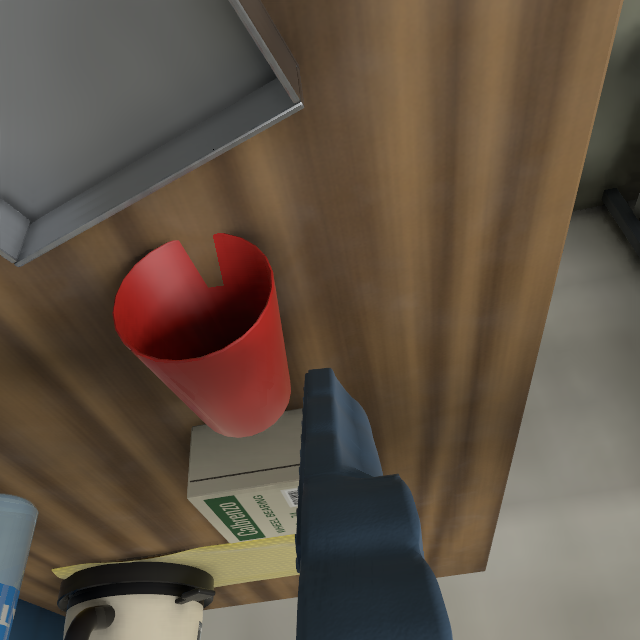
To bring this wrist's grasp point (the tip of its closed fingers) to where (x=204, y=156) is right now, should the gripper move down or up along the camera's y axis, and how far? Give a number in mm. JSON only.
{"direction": "up", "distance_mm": 93}

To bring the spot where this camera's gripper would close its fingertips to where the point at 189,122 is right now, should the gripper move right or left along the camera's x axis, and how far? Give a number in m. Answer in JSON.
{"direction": "left", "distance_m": 0.048}

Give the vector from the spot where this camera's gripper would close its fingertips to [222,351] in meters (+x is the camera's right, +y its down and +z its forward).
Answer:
(-0.037, -0.021, 0.036)

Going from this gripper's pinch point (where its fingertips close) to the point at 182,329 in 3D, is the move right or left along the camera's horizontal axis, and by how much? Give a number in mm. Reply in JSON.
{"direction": "left", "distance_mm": 72}

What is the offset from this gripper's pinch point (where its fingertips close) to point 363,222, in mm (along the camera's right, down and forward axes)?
(25, -82, 79)

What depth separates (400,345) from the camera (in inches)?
13.80

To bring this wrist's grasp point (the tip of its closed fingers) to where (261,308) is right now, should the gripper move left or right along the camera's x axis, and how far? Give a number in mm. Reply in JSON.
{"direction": "left", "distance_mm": 28}

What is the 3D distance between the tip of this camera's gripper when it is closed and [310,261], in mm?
115

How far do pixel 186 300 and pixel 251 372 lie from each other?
66mm

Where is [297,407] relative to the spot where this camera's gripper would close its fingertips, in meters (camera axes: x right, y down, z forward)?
(-0.013, 0.029, 0.207)

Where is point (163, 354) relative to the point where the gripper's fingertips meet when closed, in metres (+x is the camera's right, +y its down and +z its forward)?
(-0.078, -0.016, 0.097)

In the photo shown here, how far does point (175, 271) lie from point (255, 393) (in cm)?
7.4

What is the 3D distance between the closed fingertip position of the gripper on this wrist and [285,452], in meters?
0.197

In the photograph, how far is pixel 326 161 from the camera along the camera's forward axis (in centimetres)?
24.1

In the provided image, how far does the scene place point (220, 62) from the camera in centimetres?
20.0

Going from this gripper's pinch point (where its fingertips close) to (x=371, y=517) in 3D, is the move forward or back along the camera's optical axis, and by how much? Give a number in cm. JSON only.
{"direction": "back", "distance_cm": 9.0}

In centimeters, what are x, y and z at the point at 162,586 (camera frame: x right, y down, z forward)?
(-17.7, 30.0, 62.2)

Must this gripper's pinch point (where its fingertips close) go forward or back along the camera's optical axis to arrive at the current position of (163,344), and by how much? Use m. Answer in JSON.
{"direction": "forward", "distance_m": 0.098}

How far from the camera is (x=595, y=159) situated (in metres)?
1.234

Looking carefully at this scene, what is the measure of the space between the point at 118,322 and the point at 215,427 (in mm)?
87
